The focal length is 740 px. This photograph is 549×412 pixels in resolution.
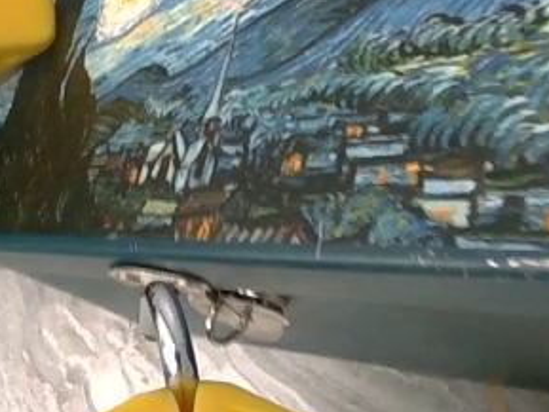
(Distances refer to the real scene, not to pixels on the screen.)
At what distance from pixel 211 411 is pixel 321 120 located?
0.132 ft

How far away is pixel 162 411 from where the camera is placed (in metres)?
0.086

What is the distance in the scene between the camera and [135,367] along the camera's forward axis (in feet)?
0.725

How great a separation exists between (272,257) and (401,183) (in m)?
0.020

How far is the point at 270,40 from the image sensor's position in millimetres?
116

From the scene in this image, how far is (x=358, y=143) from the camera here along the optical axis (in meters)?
0.095

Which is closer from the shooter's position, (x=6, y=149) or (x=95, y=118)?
(x=95, y=118)

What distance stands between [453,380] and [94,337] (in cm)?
12.2

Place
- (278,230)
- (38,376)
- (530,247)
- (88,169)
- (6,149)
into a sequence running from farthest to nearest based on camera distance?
(38,376)
(6,149)
(88,169)
(278,230)
(530,247)

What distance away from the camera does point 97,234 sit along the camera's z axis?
0.125 meters

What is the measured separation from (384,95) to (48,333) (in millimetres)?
193

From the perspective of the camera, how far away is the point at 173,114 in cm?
12.4

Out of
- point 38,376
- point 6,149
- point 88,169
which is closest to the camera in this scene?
point 88,169

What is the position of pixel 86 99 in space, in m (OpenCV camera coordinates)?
(-0.038, -0.022, 0.147)

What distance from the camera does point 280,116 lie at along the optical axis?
0.351 ft

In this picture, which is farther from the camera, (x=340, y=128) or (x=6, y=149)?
(x=6, y=149)

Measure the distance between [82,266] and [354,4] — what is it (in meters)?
0.067

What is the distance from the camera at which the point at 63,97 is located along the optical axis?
0.154m

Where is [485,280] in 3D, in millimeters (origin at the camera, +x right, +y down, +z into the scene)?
(21, 7, 78)

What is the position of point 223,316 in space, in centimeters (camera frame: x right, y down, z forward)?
(-0.8, 1.7, 11.8)

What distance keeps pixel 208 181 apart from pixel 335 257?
2.8cm

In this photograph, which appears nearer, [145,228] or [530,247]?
[530,247]

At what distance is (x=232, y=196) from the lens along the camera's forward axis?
106 millimetres
